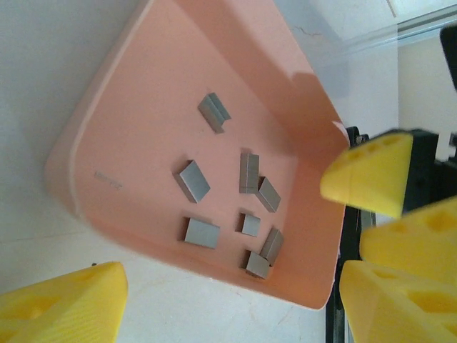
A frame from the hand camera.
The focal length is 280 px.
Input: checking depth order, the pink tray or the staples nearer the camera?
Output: The pink tray.
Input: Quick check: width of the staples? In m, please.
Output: 0.014 meters.
